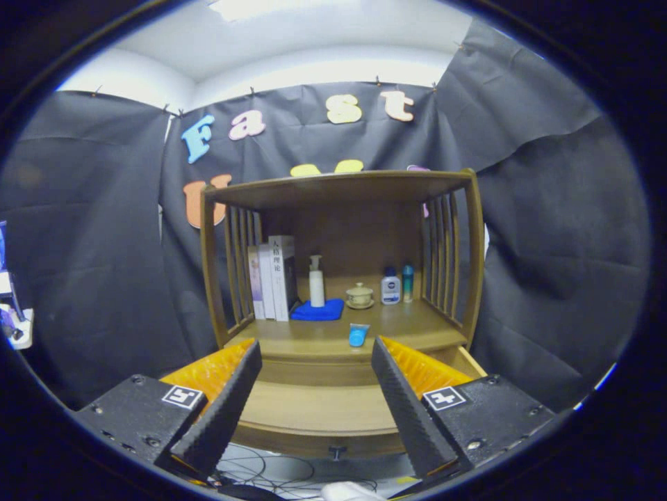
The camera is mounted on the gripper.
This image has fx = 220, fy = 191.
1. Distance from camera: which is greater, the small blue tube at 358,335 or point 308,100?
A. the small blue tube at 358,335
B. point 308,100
B.
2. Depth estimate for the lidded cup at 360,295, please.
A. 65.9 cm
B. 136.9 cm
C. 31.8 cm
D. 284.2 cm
A.
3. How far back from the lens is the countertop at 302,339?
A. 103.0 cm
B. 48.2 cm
B.
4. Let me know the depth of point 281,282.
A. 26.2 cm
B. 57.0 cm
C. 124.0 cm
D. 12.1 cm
B.
